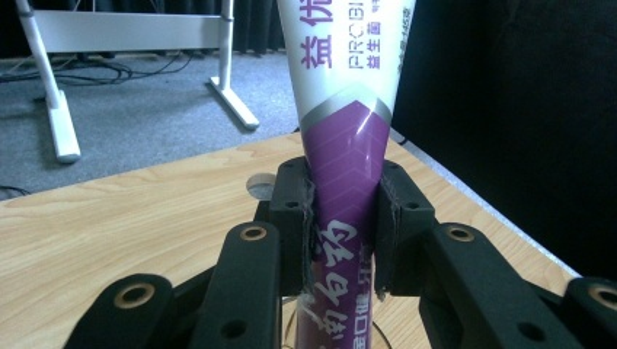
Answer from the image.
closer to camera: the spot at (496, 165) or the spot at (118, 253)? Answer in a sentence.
The spot at (118, 253) sits closer.
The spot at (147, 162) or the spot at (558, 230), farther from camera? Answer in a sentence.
That would be the spot at (147, 162).
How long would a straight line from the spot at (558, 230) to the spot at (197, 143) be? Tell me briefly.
Approximately 54.6 inches.
